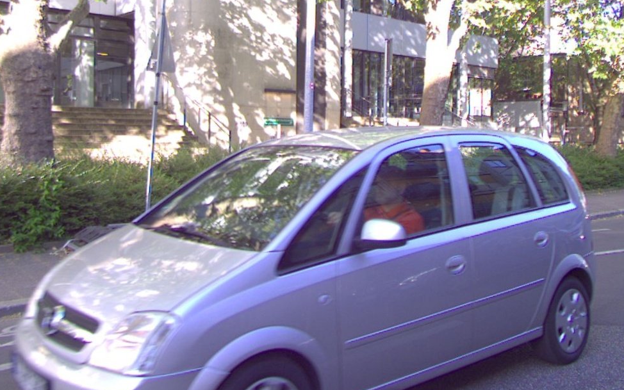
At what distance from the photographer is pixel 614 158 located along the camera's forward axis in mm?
19357

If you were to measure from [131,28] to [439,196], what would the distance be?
20.3 meters

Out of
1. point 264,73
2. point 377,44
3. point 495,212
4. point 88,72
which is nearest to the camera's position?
point 495,212

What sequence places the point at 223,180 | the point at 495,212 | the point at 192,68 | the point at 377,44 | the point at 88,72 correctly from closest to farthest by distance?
the point at 223,180, the point at 495,212, the point at 192,68, the point at 88,72, the point at 377,44

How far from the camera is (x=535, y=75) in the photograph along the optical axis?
43.8 meters

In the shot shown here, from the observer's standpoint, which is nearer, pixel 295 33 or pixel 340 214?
pixel 340 214

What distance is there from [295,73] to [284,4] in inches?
86.5

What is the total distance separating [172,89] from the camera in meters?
18.9

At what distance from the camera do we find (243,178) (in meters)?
4.25

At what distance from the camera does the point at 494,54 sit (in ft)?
121

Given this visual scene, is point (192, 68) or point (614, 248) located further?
point (192, 68)

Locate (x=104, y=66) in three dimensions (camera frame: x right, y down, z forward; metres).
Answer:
(-7.88, -4.67, 23.55)

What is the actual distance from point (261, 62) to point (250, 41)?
726mm

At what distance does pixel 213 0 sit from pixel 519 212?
16.2 metres

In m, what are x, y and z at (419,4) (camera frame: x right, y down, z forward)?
(2.25, -3.82, 13.07)

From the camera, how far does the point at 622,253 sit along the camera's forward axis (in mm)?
8831

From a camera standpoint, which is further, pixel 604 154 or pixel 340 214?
pixel 604 154

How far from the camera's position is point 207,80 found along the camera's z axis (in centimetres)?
1881

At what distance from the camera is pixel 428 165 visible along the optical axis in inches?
163

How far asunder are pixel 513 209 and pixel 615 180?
16.2 meters

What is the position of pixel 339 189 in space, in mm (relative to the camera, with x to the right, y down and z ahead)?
(138, -30, 3224)

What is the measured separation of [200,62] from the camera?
18699 mm

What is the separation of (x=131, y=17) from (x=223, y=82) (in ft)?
18.4
